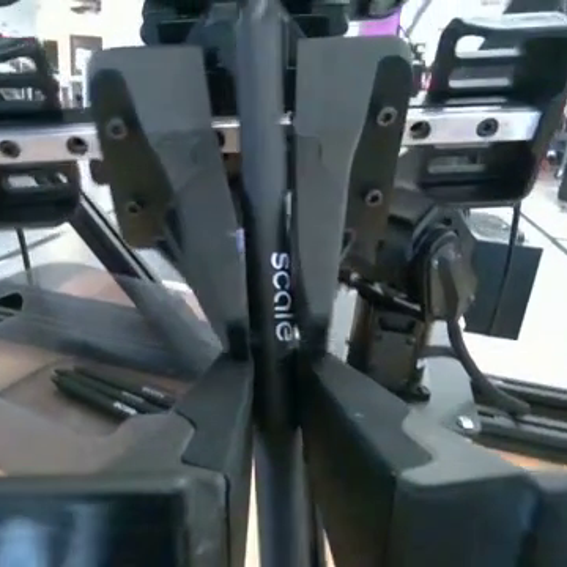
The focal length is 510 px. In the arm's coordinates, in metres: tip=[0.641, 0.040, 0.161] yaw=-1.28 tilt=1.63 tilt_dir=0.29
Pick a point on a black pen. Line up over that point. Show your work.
Black pen: at (76, 391)
Spot straight below the gripper: (284, 370)
Gap right in the image: about -0.110 m
Gap up in the image: about 0.220 m, after correcting for the viewing angle (in raw pixels, the point is below the landing spot)
Image right, in the arm's axes = (cos(yaw), sin(yaw)) = (cos(-1.28), sin(-1.28)) = (0.287, -0.958)
Image up, in the arm's axes = (-sin(yaw), cos(yaw)) = (0.958, 0.287)
Move = gap right * image right + gap up * image up = -0.110 * (0.287, -0.958) + 0.220 * (0.958, 0.287) = (0.179, 0.169) m
Goal = tip + move = (0.641, 0.040) + (0.179, 0.169) = (0.820, 0.209) m
Length of the move = sqrt(0.179^2 + 0.169^2) = 0.246 m
Lined up to begin with (within 0.02 m)? 0.246 >= 0.02, so no
